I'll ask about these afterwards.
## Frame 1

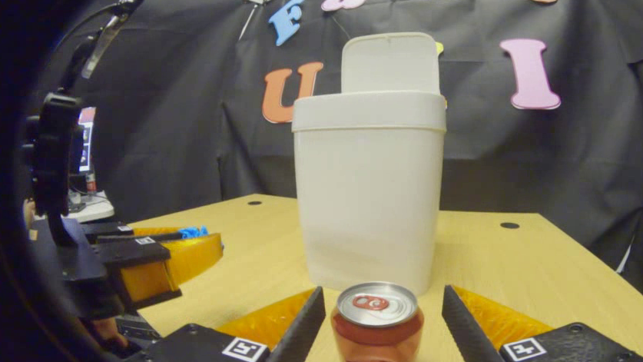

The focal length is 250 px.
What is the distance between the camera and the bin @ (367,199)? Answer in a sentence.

The bin @ (367,199) has a depth from the camera of 0.288 meters.

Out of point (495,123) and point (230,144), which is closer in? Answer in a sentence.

Between point (230,144) and point (495,123), the nearer to the camera turns out to be point (495,123).

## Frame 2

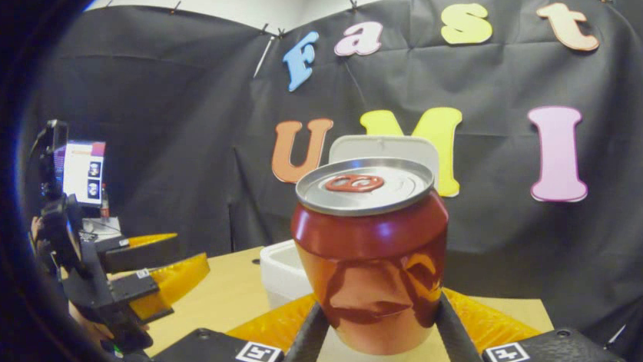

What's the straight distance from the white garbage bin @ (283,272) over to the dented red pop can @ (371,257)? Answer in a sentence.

As the crow flies, the white garbage bin @ (283,272) to the dented red pop can @ (371,257) is 0.220 meters.

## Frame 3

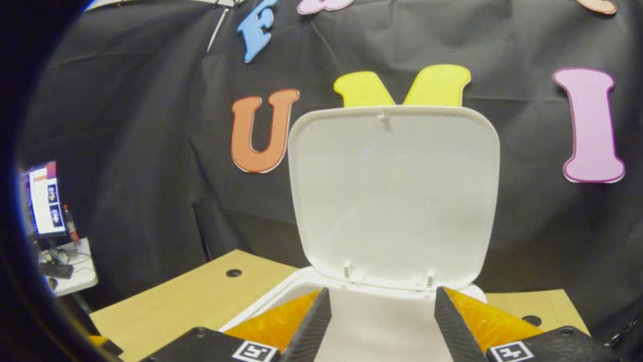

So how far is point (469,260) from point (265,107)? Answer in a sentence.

The real-world distance between point (469,260) and point (265,107) is approximately 0.757 meters.

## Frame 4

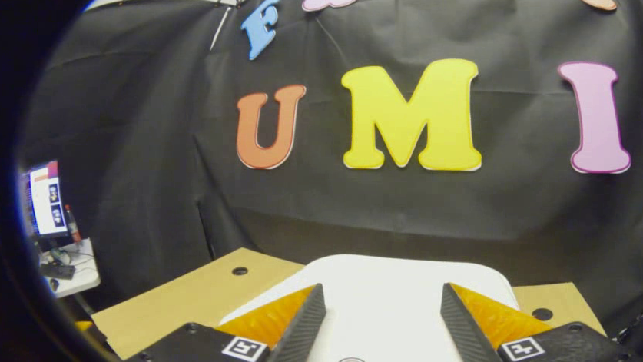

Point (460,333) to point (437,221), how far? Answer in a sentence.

Measured in 3D, the distance from point (460,333) to point (437,221) is 0.474 meters.

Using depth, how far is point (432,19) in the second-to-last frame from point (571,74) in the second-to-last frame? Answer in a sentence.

The distance separating point (432,19) in the second-to-last frame and point (571,74) in the second-to-last frame is roughly 0.376 meters.

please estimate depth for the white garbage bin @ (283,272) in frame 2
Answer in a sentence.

From the lens, the white garbage bin @ (283,272) in frame 2 is about 0.266 meters away.

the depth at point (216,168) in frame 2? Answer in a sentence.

Point (216,168) in frame 2 appears at a camera distance of 1.155 meters.

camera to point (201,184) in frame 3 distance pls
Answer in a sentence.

From the lens, point (201,184) in frame 3 is about 0.956 meters away.

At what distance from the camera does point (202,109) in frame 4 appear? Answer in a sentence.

From where the picture was taken, point (202,109) in frame 4 is about 0.932 meters away.

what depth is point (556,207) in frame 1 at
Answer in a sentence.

From where the picture was taken, point (556,207) in frame 1 is about 0.478 meters away.

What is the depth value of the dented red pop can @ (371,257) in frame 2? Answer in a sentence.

The scene depth at the dented red pop can @ (371,257) in frame 2 is 0.076 meters.

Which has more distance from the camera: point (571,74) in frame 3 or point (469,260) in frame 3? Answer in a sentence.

Ranking point (469,260) in frame 3 and point (571,74) in frame 3 by depth, the farther comes out as point (571,74) in frame 3.

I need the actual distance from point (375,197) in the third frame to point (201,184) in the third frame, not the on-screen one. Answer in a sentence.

Between point (375,197) in the third frame and point (201,184) in the third frame, the distance is 0.937 meters.

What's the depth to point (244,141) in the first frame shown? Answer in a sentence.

From the look of it, point (244,141) in the first frame shown is 1.096 meters from the camera.

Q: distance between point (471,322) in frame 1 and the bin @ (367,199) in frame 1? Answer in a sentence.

The Euclidean distance from point (471,322) in frame 1 to the bin @ (367,199) in frame 1 measures 0.215 meters.

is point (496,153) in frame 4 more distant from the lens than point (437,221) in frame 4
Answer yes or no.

no

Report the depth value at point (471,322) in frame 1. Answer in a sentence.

The camera is separated from point (471,322) in frame 1 by 0.079 meters.

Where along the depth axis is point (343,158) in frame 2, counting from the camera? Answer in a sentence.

From where the picture was taken, point (343,158) in frame 2 is about 0.413 meters away.

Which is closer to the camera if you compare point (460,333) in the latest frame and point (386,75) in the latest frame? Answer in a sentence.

When point (460,333) in the latest frame and point (386,75) in the latest frame are compared by distance to the camera, the closer is point (460,333) in the latest frame.

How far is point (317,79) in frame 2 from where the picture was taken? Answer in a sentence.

Looking through the camera, point (317,79) in frame 2 is about 0.991 meters away.

